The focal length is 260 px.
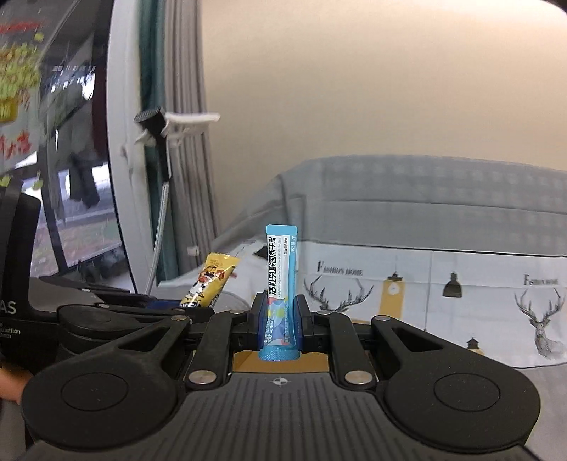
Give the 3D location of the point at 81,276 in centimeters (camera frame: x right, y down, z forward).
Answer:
(-185.5, 33.5, 192.3)

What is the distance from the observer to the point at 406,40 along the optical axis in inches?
25.11

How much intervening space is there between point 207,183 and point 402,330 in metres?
1.143

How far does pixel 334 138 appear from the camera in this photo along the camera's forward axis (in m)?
0.853

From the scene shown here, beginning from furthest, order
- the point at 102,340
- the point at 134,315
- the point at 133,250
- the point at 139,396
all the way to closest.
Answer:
the point at 133,250
the point at 134,315
the point at 102,340
the point at 139,396

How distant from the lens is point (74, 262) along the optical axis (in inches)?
75.50

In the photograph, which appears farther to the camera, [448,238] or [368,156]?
[368,156]

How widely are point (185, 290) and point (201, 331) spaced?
0.523 m

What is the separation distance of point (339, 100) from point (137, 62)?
2.695 ft

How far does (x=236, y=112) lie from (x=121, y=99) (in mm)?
531

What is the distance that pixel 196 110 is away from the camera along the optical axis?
1011 mm

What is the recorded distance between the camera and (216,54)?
0.959m

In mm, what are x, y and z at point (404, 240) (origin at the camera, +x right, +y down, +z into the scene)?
(330, 3, 659)

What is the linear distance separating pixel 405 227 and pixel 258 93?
2.470 feet

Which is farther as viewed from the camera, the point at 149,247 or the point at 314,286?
the point at 149,247

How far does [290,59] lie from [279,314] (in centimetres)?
101.7

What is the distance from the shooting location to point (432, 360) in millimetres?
59

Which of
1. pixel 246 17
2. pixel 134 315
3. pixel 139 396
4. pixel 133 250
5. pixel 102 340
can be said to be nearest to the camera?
pixel 139 396

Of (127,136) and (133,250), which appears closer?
(127,136)

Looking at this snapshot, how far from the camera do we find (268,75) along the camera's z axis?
900 mm

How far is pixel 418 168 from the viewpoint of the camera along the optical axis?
65.1 cm

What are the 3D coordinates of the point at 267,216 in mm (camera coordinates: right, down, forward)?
(-47, -75, 847)

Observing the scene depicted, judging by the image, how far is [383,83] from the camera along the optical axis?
0.722m
